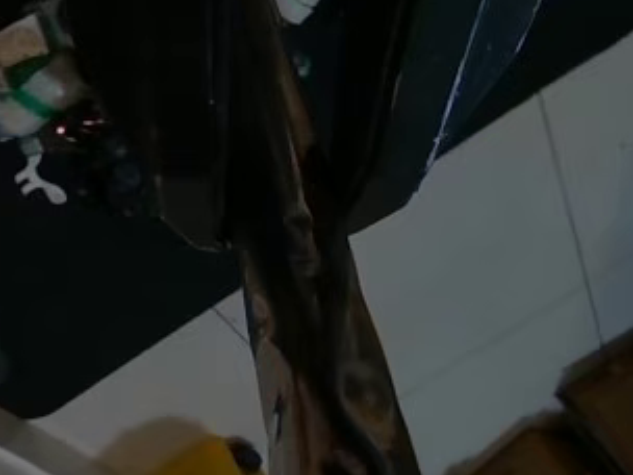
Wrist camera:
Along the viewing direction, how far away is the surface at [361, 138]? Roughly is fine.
Its depth is about 0.09 m.

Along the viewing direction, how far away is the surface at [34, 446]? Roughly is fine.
Its depth is about 1.01 m.

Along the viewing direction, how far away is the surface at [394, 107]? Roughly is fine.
Its depth is about 0.08 m.

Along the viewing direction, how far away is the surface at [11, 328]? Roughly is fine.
Its depth is about 0.93 m.

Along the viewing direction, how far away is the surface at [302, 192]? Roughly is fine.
Its depth is about 0.09 m.

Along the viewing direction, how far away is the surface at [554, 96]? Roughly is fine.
Its depth is about 1.11 m.

